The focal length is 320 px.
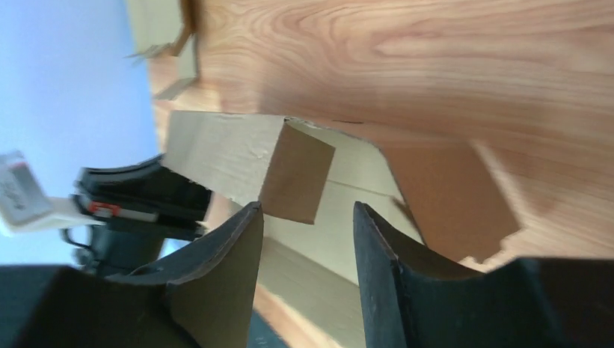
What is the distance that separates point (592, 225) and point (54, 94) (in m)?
0.762

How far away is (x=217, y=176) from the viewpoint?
193 millimetres

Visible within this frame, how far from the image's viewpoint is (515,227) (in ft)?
0.546

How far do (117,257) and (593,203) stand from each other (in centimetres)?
30.9

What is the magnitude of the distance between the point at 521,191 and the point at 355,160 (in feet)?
0.373

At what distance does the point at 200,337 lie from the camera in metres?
0.068

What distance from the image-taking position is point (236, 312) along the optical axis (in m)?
0.098

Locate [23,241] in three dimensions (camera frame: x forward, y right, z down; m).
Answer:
(0.627, -0.559, 0.132)

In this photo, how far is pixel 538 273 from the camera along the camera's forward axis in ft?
0.111

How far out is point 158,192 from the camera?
277 millimetres

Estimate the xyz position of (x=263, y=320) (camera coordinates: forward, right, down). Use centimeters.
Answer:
(45.0, -6.1, 20.5)

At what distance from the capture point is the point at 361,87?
229 millimetres

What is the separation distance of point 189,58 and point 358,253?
0.411 m

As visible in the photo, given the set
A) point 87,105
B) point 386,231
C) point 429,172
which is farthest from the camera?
point 87,105

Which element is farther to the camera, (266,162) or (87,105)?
(87,105)

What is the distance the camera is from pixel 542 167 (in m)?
0.155

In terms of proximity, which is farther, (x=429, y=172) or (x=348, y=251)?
(x=348, y=251)

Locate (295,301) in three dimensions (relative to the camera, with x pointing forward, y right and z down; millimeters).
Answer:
(330, -11, 130)

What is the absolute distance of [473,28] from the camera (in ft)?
0.540

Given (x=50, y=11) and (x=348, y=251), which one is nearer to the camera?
(x=348, y=251)

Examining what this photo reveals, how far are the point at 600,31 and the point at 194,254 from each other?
0.175 metres

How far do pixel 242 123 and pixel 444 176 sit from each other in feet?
0.367

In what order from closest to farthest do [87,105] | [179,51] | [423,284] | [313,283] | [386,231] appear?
[423,284], [386,231], [313,283], [179,51], [87,105]
